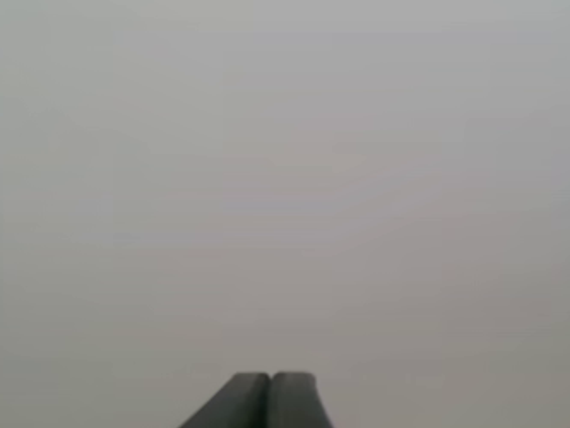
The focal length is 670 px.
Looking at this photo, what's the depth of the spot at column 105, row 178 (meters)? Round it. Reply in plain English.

The distance between the lens and the spot at column 105, row 178 is 0.42 m.

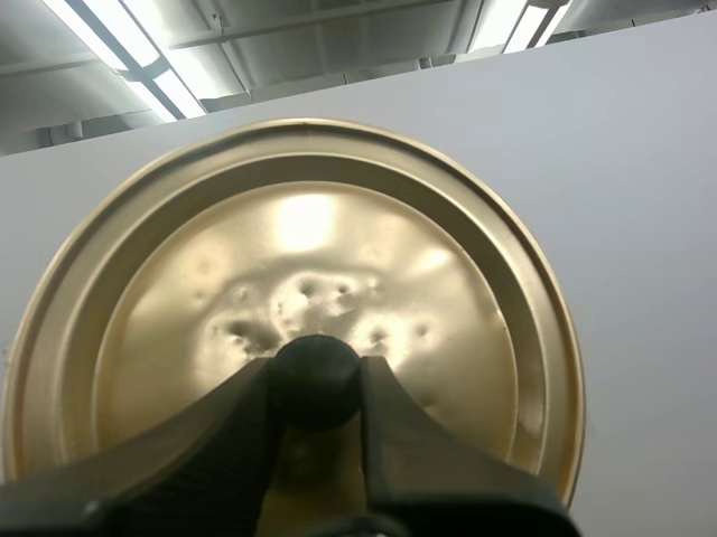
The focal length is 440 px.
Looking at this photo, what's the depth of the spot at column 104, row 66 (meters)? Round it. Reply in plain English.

The distance between the lens and the spot at column 104, row 66 is 1.84 m.

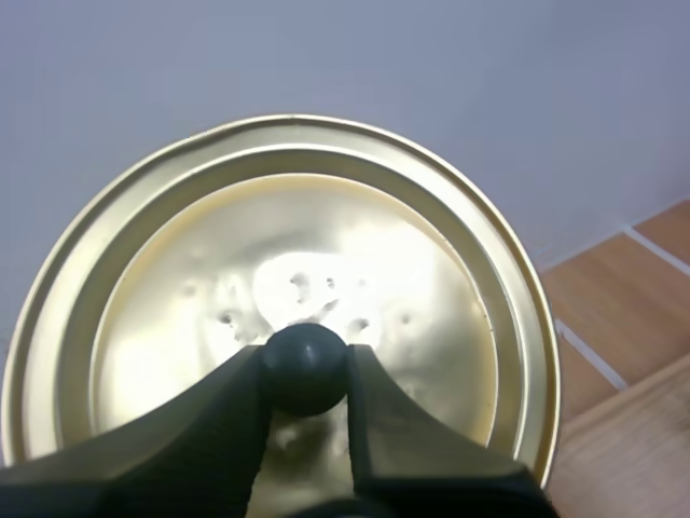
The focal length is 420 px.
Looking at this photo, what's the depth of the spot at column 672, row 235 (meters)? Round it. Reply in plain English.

The distance between the lens and the spot at column 672, row 235 is 0.49 m.

